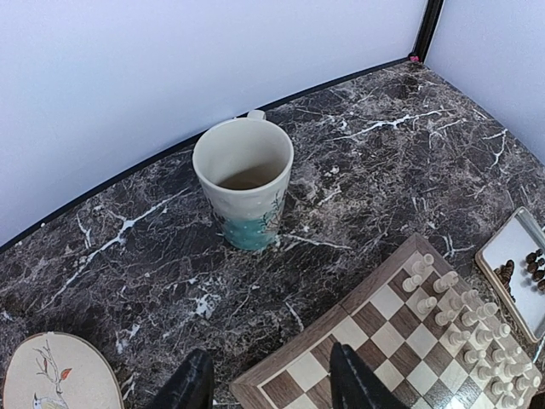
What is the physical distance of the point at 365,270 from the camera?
33.9cm

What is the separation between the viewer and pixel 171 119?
0.44 m

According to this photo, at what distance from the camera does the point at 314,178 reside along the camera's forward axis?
0.42 metres

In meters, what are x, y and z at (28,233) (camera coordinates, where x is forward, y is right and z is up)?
(0.372, -0.392, -0.047)

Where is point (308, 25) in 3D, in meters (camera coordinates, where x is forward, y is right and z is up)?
(0.443, 0.076, 0.316)

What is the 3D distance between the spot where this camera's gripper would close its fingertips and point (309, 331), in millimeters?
203

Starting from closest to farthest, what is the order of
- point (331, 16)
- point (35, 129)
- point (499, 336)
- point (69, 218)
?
point (499, 336)
point (35, 129)
point (69, 218)
point (331, 16)

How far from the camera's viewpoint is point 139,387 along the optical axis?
0.27m

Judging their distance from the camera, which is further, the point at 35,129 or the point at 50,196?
the point at 50,196

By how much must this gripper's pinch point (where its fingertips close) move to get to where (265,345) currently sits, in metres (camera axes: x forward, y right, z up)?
(0.203, -0.002, -0.099)

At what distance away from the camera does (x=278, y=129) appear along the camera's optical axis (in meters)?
0.28

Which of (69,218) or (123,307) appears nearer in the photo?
(123,307)

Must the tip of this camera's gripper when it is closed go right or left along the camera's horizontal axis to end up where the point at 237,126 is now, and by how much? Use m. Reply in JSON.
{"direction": "left", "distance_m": 0.031}

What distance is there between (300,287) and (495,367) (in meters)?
0.26

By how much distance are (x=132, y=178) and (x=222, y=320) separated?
261mm

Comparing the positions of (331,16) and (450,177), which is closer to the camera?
(450,177)

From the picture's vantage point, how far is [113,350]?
0.941 feet

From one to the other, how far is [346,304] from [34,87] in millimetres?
457

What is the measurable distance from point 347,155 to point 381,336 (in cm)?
27.5

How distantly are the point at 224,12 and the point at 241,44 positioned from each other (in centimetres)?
6.6

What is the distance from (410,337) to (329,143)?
0.31 meters

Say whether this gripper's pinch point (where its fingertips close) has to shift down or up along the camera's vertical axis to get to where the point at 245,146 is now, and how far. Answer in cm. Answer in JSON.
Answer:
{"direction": "up", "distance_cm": 11.6}

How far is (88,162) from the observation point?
401 mm

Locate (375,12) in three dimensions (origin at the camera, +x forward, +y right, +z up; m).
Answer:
(0.491, 0.230, 0.404)

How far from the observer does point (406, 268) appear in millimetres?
311

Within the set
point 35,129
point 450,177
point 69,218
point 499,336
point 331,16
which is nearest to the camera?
point 499,336

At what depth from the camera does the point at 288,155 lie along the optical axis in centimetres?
26.3
